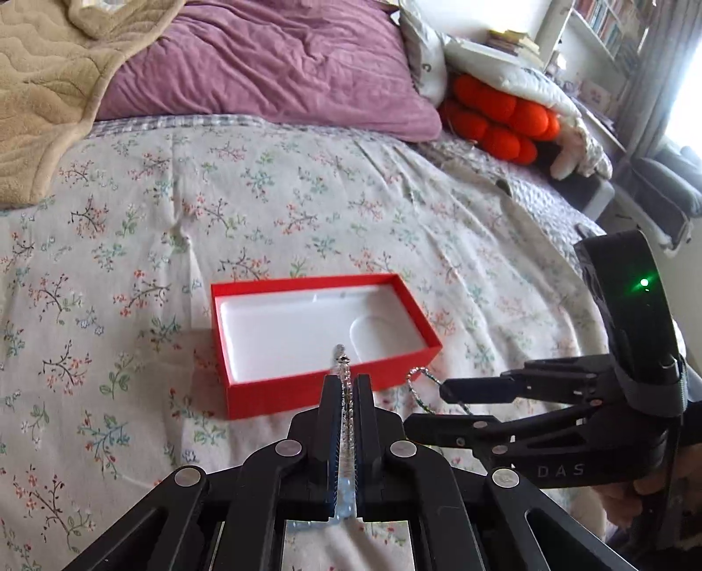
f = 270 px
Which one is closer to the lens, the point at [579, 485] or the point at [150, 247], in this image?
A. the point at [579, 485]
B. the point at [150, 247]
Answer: A
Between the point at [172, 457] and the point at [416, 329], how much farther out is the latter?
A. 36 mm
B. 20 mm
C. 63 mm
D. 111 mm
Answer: D
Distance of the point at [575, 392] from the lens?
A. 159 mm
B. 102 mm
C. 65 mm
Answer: A
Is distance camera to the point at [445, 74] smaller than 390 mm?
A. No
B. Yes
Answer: A
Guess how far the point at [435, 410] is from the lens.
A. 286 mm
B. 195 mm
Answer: A
